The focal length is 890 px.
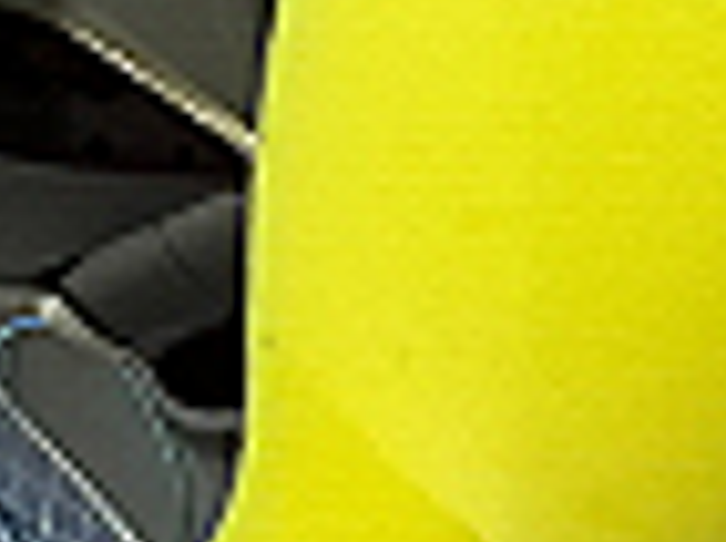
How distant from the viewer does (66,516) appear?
3.544 feet

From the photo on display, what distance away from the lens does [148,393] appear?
1.621 feet

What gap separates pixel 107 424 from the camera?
0.525m

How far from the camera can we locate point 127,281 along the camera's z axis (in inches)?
14.73

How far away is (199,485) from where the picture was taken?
1.651 ft
